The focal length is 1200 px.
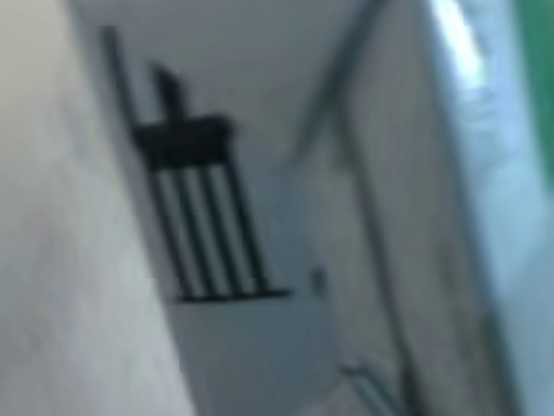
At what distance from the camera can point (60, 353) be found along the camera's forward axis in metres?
0.391

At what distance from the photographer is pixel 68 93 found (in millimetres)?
432

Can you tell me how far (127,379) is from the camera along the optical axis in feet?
1.387

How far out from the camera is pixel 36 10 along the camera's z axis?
42.6 cm
